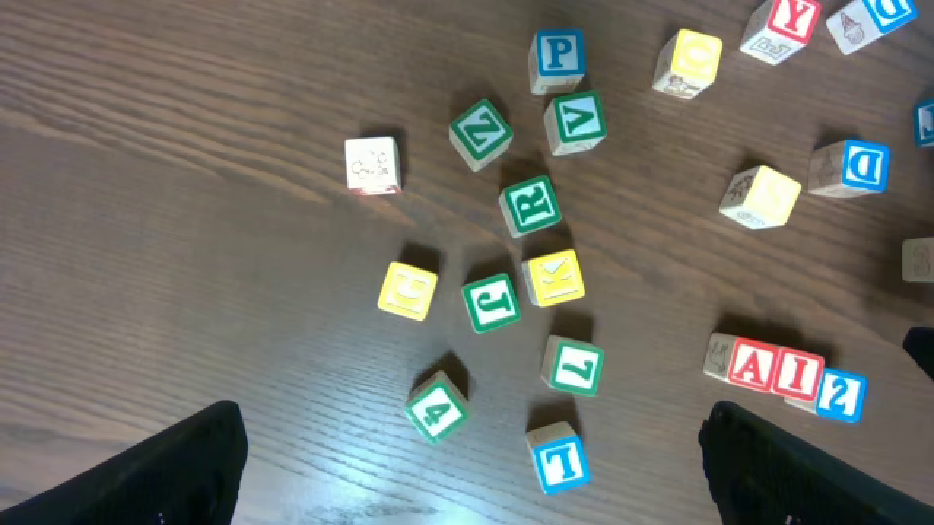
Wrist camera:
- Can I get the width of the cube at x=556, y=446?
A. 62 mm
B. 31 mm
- B
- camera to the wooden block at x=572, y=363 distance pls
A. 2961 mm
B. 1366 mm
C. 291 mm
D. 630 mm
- C
